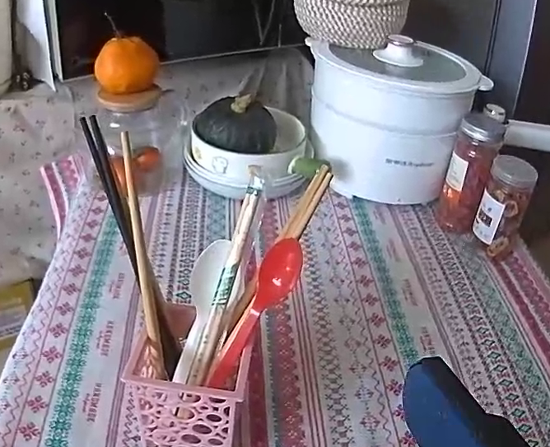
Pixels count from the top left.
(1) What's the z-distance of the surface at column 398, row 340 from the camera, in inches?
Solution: Around 18.9 inches.
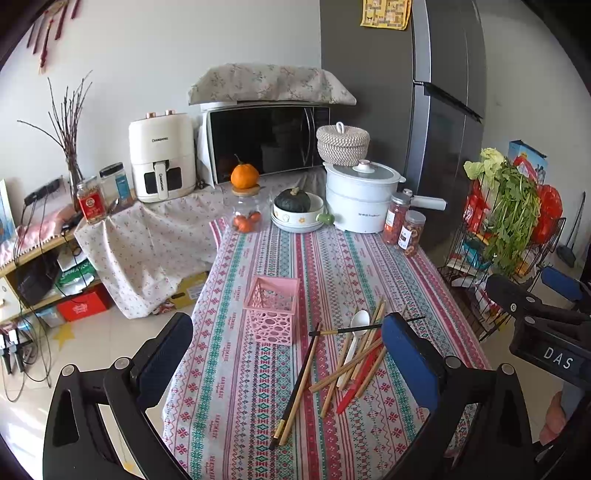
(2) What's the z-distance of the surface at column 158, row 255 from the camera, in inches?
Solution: Around 28.6 inches.
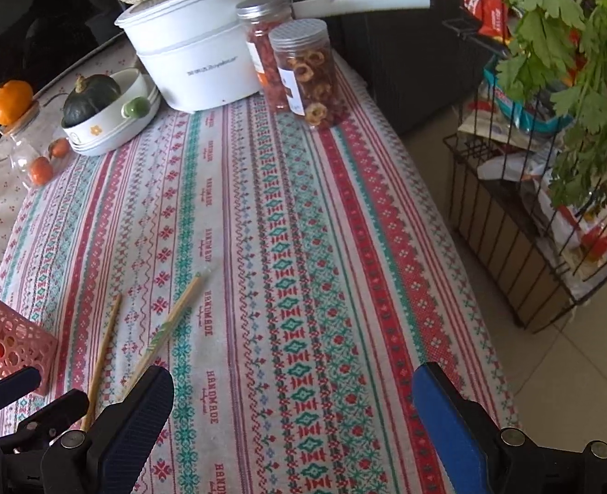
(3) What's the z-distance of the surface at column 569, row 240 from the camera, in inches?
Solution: Around 11.7 inches.
